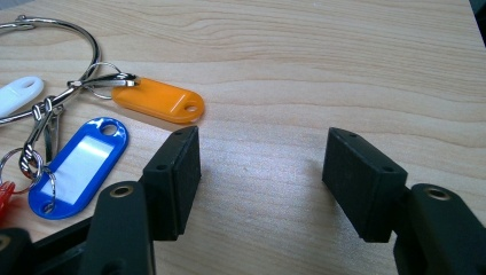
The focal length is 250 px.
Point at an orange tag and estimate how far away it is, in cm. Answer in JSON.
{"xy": [161, 100], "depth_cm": 12.1}
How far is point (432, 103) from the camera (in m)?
0.131
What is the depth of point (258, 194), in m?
0.106
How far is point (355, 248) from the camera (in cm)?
9.7
